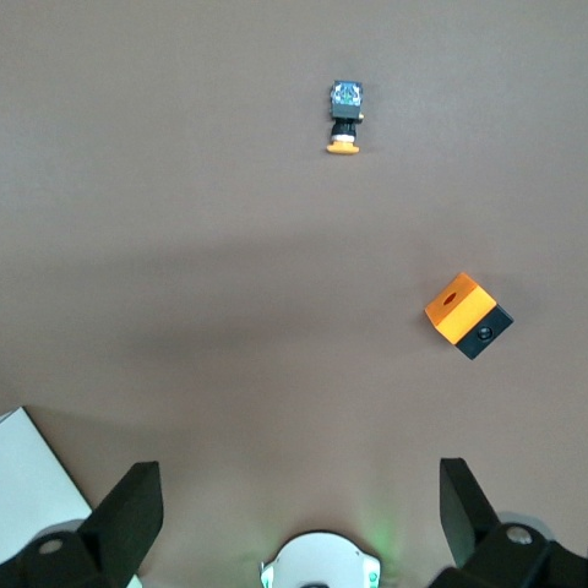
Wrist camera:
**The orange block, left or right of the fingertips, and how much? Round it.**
right by 17 cm

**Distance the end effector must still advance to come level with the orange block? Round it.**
40 cm

